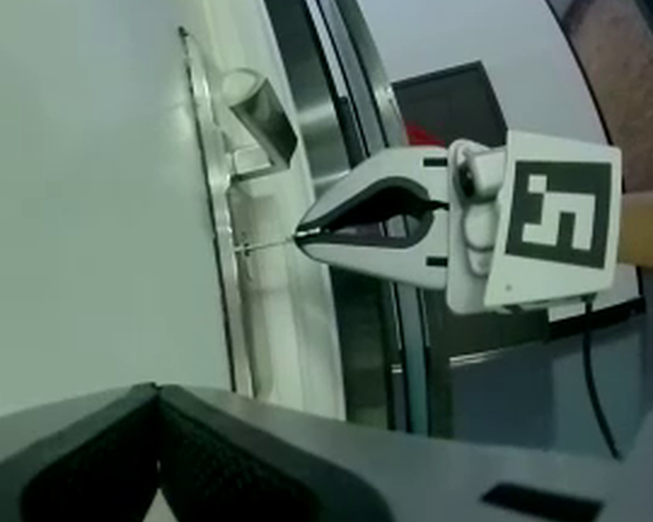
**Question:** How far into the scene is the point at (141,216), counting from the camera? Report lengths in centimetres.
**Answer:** 16.7 cm

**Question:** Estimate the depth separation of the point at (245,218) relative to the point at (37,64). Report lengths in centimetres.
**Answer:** 21.0 cm

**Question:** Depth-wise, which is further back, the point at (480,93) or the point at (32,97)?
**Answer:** the point at (480,93)

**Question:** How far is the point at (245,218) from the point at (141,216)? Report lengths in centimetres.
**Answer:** 14.4 cm

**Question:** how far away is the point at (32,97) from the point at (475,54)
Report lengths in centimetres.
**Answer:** 382.7 cm

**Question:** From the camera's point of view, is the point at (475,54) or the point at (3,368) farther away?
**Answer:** the point at (475,54)

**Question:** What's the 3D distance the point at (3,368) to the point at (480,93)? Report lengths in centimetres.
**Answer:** 372.7 cm

